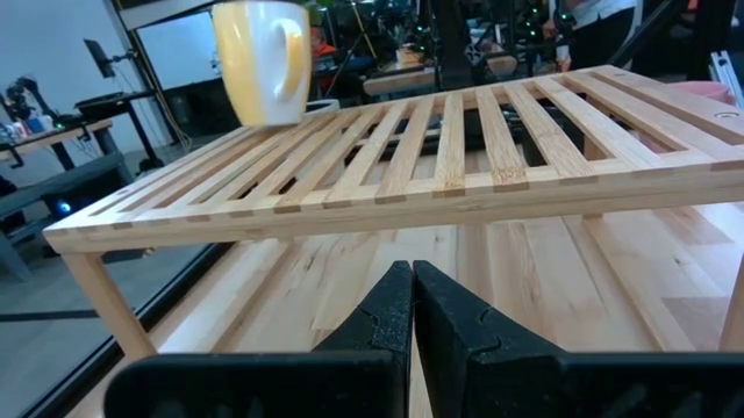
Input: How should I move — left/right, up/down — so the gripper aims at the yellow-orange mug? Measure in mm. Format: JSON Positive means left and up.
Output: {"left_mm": 112, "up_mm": 68}
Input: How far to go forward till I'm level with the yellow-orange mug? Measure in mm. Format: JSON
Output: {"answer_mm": 261}
